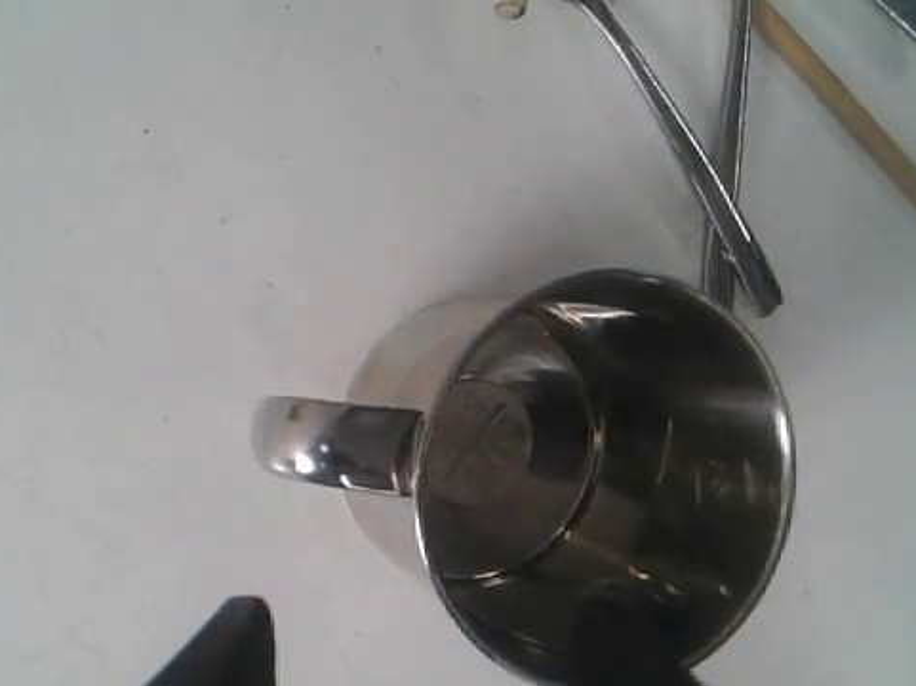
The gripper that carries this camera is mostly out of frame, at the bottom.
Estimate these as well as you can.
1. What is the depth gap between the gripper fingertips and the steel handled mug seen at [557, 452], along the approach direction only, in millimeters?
128
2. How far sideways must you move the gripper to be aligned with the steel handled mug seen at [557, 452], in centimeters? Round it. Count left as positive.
-4
